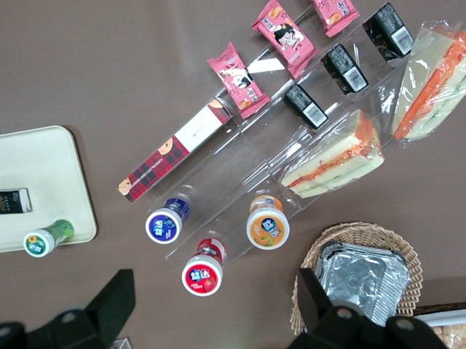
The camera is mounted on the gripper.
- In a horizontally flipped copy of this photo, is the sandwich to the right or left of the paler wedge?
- left
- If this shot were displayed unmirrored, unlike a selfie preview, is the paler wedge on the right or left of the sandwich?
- left
